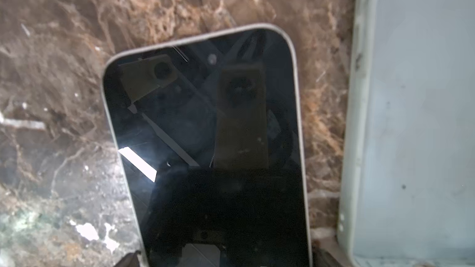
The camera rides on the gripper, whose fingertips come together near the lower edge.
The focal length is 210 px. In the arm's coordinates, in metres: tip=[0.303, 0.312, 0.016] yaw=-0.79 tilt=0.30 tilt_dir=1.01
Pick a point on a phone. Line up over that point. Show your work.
Phone: at (202, 97)
Going straight down, the gripper lands at: (224, 261)
Gap right in the image ~ -0.009 m
Gap up in the image ~ 0.069 m
Image right, in the arm's axes = (cos(yaw), sin(yaw)) = (cos(-0.79), sin(-0.79)) = (0.704, -0.710)
Image up, in the arm's axes = (-sin(yaw), cos(yaw)) = (0.710, 0.704)
Move = gap right * image right + gap up * image up = -0.009 * (0.704, -0.710) + 0.069 * (0.710, 0.704) = (0.043, 0.055) m
Goal = tip + move = (0.303, 0.312) + (0.043, 0.055) = (0.346, 0.367) m
Length of the move = sqrt(0.043**2 + 0.055**2) = 0.070 m
Lined up already (within 0.02 m)? 0.070 >= 0.02, so no
